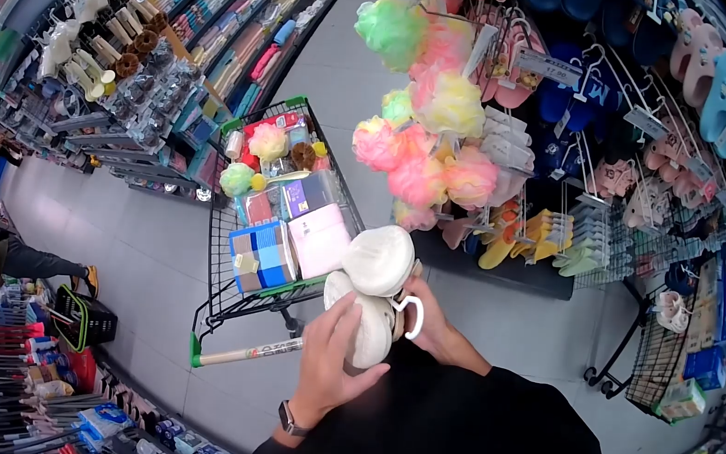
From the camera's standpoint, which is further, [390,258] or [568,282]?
[568,282]

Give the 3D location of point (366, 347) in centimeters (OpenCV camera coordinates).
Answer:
(0.4, 13.4, 29.9)

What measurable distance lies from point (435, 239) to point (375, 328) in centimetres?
124.3

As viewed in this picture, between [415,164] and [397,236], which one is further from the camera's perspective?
[415,164]

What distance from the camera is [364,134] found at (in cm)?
61.4

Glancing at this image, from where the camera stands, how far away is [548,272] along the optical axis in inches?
54.67

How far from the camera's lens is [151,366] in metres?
1.570

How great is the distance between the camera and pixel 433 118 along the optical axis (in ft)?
1.296

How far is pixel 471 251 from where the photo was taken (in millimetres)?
1353

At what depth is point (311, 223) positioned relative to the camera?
2.931ft

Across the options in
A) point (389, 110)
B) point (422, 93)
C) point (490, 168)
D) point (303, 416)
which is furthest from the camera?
point (389, 110)

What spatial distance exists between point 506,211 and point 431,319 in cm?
96.2

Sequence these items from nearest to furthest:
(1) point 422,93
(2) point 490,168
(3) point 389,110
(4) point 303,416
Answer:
(4) point 303,416
(1) point 422,93
(2) point 490,168
(3) point 389,110

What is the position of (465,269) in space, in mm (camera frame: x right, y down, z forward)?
(553, 227, 1455)

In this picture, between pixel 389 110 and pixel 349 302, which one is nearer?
pixel 349 302

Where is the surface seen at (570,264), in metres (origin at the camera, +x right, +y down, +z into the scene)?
(1.141, 0.188, 1.254)

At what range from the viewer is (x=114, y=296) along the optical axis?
1.751 metres

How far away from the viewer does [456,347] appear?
0.357m

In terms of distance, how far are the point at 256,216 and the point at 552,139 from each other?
1.018m

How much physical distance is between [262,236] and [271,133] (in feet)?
1.183

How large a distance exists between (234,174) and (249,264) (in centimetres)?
31.9

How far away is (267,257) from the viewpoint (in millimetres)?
827

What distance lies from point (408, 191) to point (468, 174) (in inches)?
5.28
